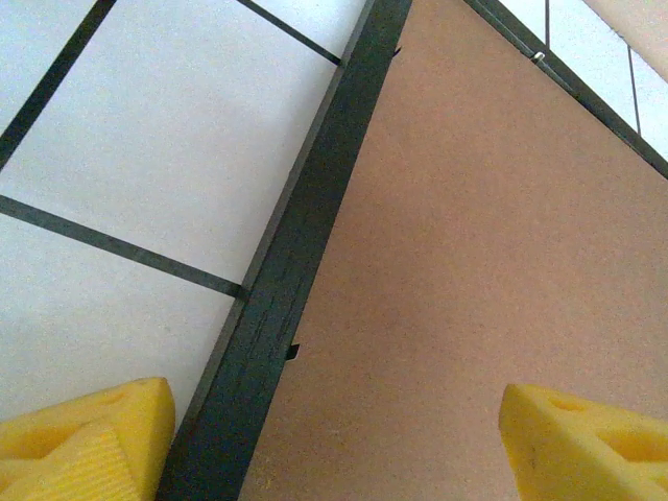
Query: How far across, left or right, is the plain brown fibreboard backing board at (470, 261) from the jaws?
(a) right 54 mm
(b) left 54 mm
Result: (a) right 54 mm
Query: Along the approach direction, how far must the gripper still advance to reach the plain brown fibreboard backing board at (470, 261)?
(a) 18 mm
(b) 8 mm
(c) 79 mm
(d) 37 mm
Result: (c) 79 mm
